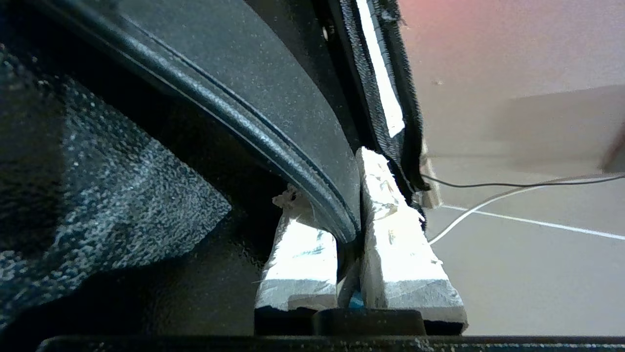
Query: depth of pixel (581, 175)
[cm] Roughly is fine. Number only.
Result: 48
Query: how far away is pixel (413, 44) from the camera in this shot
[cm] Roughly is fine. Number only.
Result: 39
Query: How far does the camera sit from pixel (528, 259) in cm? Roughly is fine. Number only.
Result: 61
